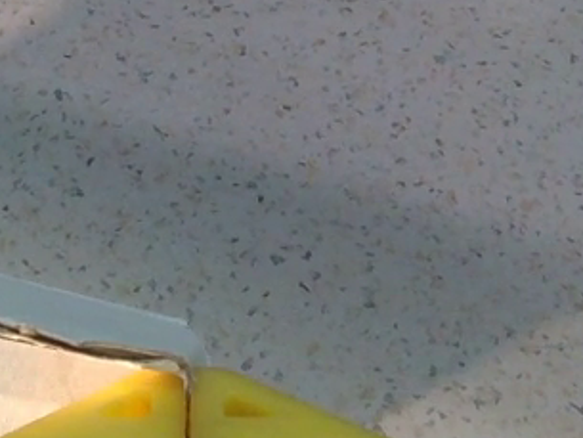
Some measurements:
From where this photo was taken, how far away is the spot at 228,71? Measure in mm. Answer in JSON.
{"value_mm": 266}
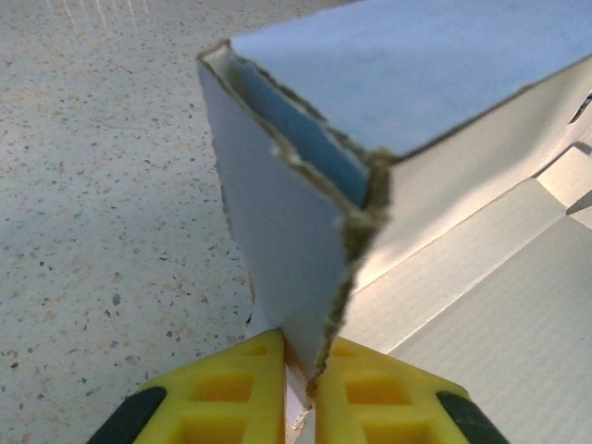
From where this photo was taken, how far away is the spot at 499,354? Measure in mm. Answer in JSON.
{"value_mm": 158}
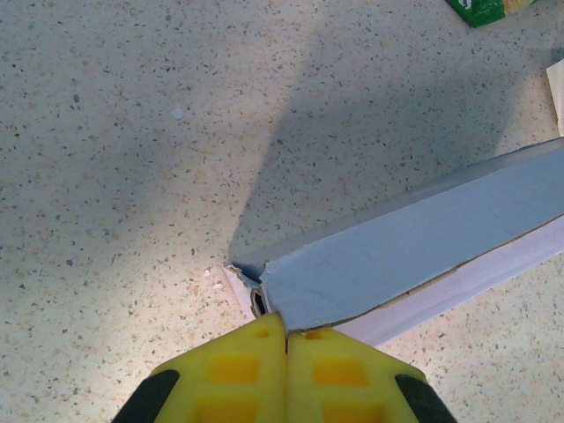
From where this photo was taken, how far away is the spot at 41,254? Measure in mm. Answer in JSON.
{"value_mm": 204}
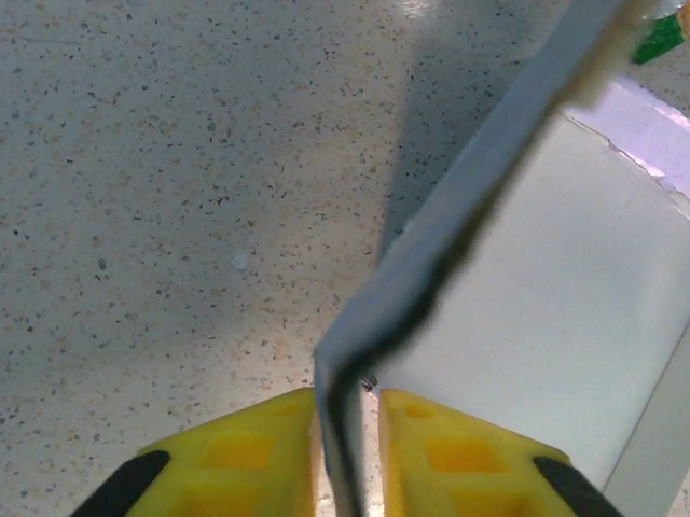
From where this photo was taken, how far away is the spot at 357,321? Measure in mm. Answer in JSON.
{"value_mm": 207}
